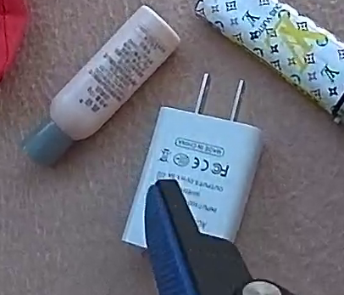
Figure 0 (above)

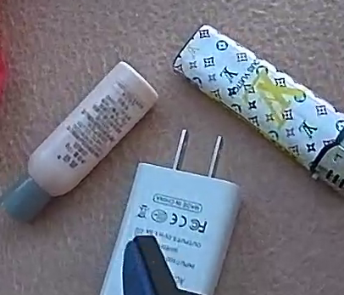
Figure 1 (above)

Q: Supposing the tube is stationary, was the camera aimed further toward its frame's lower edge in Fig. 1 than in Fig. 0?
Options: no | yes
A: no
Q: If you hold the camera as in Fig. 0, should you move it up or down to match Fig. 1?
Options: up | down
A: up
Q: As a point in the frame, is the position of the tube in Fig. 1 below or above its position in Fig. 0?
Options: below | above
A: below
